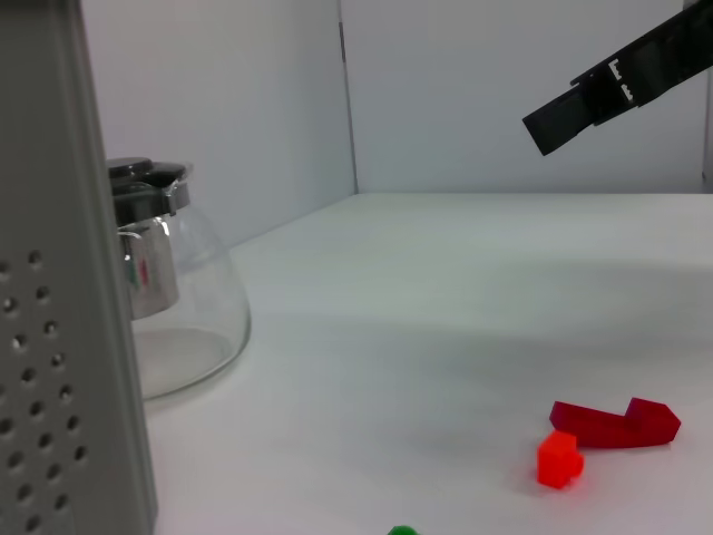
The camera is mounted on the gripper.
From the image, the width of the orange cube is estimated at 0.018m.
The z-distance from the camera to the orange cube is 0.258m.
